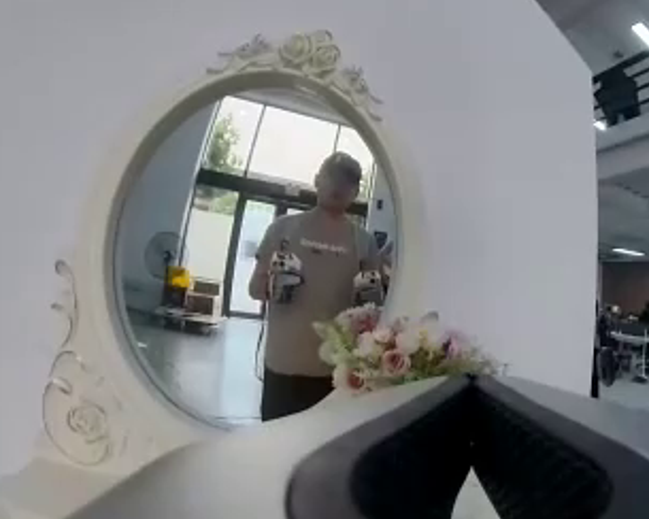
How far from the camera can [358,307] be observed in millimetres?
545

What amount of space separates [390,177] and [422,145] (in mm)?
101

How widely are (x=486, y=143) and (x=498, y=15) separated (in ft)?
1.365

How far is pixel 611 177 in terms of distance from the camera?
201.4 cm

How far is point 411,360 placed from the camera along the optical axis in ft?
1.315

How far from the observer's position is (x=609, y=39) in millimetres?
2740

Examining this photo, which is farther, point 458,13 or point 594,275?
point 594,275

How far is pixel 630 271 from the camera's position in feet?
11.952

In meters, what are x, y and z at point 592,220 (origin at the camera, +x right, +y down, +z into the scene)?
(0.738, -0.103, 0.686)

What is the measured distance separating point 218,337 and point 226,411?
0.381 ft

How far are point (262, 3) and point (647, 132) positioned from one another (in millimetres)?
2835

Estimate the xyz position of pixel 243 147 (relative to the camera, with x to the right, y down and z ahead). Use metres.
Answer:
(-0.139, -0.177, 0.541)

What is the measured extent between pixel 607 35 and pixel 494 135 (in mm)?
5005

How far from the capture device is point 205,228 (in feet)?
1.751

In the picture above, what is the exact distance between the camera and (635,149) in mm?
1712

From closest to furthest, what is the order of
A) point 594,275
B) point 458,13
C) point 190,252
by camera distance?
point 190,252
point 458,13
point 594,275

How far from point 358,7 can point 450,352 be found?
65.4 centimetres

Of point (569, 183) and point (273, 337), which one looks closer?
point (273, 337)

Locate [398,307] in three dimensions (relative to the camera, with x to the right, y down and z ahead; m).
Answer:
(0.119, 0.081, 0.530)

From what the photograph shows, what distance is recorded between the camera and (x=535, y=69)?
65.1cm

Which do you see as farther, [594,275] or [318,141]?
[594,275]

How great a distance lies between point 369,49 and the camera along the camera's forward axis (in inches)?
21.58

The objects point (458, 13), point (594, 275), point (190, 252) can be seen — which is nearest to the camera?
point (190, 252)
